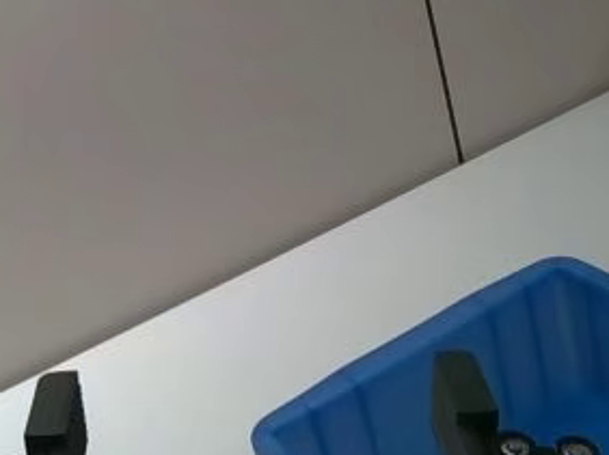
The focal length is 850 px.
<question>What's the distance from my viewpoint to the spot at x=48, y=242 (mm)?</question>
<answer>roughly 554 mm</answer>
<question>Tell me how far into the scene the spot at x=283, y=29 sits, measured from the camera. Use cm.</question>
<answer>roughly 59.1 cm</answer>
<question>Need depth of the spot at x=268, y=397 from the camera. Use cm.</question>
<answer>roughly 49.9 cm</answer>
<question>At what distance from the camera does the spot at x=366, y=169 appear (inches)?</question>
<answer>roughly 26.1 in</answer>
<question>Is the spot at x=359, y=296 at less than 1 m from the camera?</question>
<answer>yes</answer>
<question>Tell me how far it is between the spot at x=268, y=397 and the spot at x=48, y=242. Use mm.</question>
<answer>roughly 179 mm</answer>
